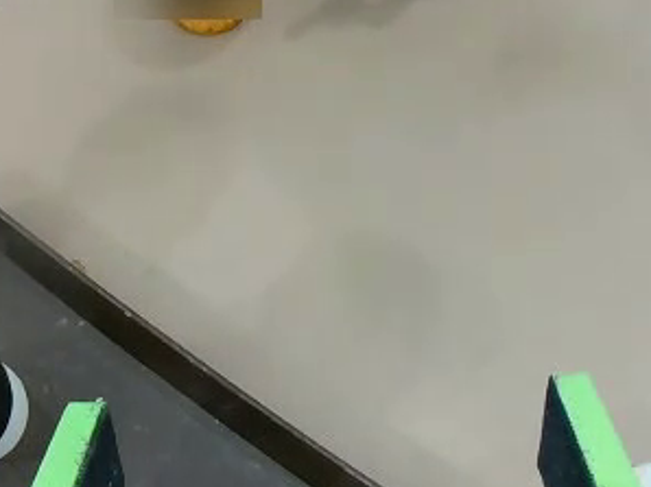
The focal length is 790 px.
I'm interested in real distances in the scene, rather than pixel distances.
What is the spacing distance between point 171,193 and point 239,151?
0.047m

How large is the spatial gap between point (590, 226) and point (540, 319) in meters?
0.064

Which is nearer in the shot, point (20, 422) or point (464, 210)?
point (20, 422)

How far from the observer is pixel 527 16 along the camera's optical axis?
0.489 metres

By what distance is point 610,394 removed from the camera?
1.369 ft

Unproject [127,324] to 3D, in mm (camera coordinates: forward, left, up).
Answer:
(412, 104, -44)

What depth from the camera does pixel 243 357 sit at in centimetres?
42.5

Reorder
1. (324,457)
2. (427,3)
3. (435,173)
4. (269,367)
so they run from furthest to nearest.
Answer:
(427,3) > (435,173) > (269,367) > (324,457)

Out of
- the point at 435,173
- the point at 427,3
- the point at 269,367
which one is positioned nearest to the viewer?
the point at 269,367

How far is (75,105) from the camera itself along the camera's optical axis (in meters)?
0.472

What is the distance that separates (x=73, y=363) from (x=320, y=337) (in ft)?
0.450

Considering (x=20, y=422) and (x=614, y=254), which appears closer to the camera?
(x=20, y=422)

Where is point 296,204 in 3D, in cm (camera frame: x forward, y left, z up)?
(45.2, 1.7, 2.2)

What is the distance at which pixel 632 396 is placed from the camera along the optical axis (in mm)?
417

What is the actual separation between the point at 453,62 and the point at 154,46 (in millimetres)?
190

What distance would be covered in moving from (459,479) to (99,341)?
209mm

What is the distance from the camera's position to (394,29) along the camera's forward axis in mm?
486

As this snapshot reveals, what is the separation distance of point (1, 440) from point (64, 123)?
0.659 ft

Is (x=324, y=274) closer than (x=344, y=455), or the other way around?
(x=344, y=455)

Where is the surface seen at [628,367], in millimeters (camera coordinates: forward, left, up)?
(421, -170, -71)

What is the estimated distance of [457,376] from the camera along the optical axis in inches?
16.59

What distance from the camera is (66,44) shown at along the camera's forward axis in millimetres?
486

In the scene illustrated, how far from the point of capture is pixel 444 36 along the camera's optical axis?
1.589 ft
